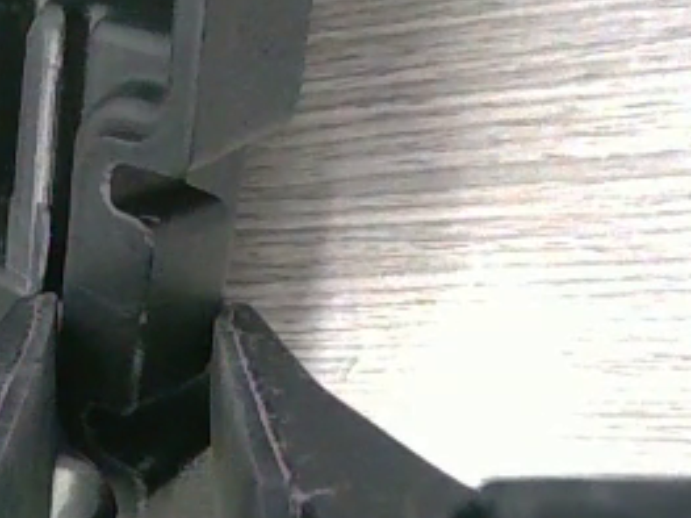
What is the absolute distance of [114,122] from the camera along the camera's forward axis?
135mm

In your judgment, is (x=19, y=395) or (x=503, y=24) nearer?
(x=19, y=395)

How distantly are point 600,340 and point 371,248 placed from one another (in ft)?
0.136

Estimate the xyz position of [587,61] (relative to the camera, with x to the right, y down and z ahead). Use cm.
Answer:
(3.8, -3.2, 17.3)

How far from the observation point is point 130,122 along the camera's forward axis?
0.440 ft

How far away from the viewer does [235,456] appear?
10.2 centimetres

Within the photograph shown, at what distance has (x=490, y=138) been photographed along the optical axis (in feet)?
0.592

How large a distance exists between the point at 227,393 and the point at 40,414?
2.1 centimetres

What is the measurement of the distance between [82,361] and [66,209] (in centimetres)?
2.2

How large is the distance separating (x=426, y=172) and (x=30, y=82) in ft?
0.240

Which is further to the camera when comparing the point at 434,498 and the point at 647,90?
the point at 647,90

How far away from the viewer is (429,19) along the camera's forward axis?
0.575 feet

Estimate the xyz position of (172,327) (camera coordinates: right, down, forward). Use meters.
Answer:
(-0.024, 0.010, 0.144)

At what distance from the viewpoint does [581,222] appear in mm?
182

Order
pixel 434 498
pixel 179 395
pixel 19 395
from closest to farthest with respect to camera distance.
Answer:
pixel 434 498 → pixel 19 395 → pixel 179 395

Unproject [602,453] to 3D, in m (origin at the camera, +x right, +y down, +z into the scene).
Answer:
(0.044, 0.034, 0.195)

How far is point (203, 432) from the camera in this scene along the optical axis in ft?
0.494

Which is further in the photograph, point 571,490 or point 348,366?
point 348,366

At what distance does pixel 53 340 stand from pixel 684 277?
0.106m

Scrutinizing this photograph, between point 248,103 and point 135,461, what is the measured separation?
5.1 cm

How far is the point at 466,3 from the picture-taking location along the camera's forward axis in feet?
0.569

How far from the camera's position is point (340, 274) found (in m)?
0.194

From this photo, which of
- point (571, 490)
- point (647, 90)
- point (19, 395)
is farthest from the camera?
point (647, 90)
